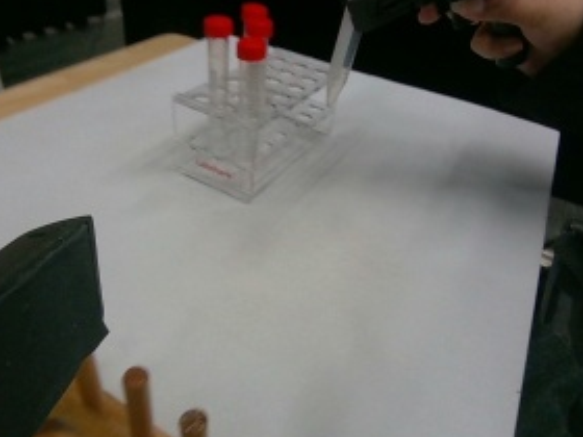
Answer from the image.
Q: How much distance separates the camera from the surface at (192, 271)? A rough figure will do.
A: It's roughly 31 centimeters from the lens.
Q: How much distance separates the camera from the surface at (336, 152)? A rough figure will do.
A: It's roughly 46 centimeters from the lens.
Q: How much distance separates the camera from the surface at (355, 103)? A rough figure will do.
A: It's roughly 56 centimeters from the lens.
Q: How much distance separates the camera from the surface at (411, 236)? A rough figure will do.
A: It's roughly 37 centimeters from the lens.
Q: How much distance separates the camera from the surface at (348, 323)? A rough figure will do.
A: It's roughly 29 centimeters from the lens.
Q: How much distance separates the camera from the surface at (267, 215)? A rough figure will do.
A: It's roughly 37 centimeters from the lens.
